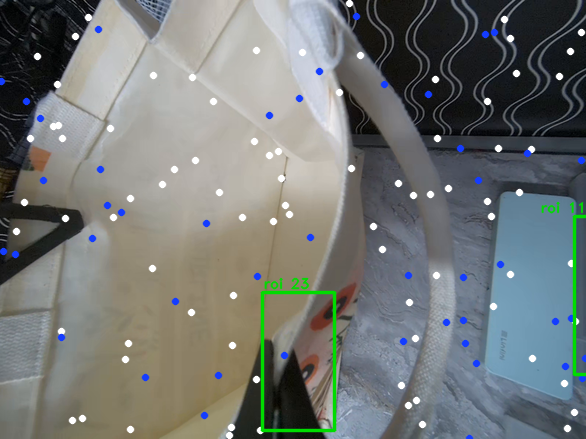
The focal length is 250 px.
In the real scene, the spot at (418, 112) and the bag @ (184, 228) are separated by 38 cm, point to point.
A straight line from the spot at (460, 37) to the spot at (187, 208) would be 35 cm long.
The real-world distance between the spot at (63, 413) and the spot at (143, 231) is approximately 13 cm.
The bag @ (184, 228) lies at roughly 25 cm from the camera.
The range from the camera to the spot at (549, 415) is 27 cm.
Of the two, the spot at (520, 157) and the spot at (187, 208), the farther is the spot at (520, 157).
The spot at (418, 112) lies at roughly 40 cm from the camera.
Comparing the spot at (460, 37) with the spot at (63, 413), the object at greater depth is the spot at (460, 37).
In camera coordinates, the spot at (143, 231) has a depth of 22 cm.
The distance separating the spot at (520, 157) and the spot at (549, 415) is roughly 28 cm.
